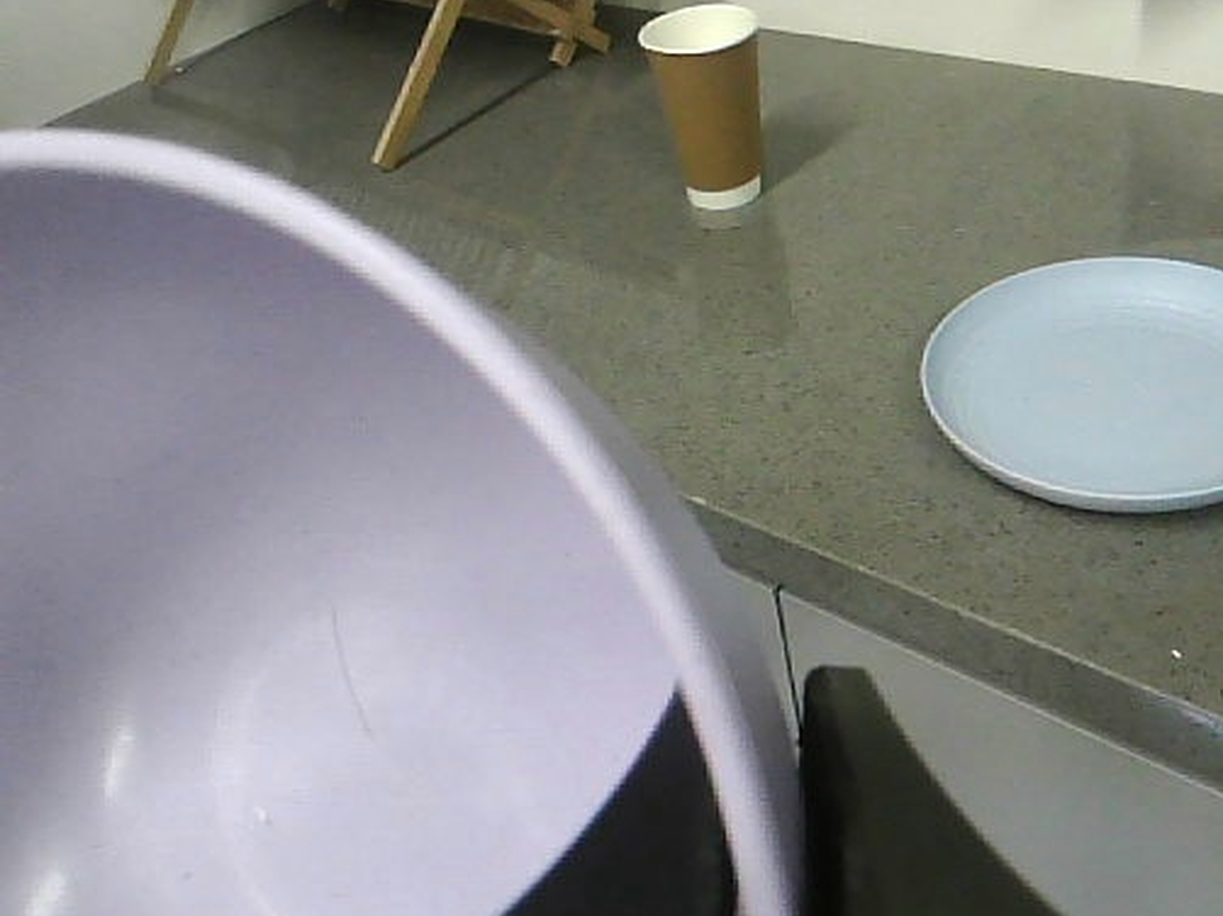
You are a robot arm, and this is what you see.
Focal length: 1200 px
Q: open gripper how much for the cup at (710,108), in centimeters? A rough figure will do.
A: 7
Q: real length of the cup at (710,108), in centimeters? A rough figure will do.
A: 15
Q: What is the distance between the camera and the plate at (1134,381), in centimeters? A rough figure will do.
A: 70
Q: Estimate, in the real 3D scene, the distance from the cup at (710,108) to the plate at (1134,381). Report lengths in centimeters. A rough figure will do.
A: 38
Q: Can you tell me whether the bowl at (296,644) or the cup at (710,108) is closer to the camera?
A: bowl
